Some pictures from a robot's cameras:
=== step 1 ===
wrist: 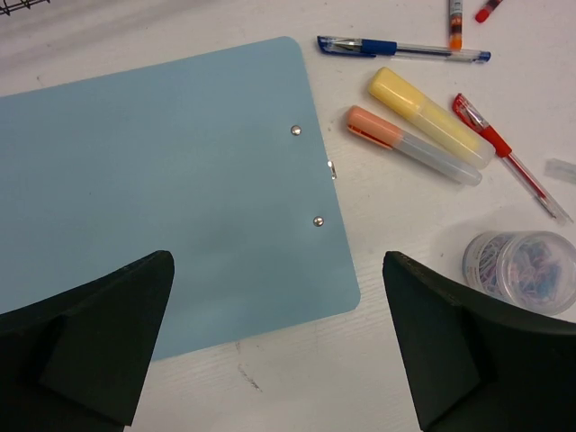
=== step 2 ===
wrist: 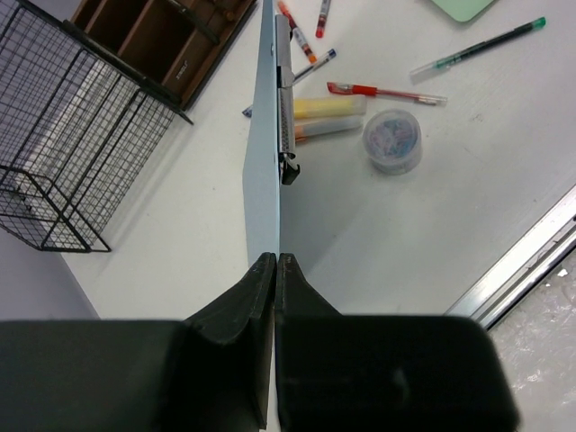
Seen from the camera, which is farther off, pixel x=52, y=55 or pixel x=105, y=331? pixel x=52, y=55
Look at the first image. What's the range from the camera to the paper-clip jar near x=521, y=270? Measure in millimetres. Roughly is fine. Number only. 246
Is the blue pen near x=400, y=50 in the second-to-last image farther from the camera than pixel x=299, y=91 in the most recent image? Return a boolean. false
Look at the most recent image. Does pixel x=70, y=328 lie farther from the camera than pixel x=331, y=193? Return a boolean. false
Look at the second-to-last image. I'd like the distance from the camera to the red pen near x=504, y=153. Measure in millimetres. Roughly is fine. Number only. 293
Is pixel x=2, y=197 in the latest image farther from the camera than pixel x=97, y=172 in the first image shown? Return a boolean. true
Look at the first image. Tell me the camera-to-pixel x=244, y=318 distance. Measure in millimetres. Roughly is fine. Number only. 271
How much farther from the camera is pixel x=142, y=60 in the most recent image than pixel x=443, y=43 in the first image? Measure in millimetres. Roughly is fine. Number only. 190
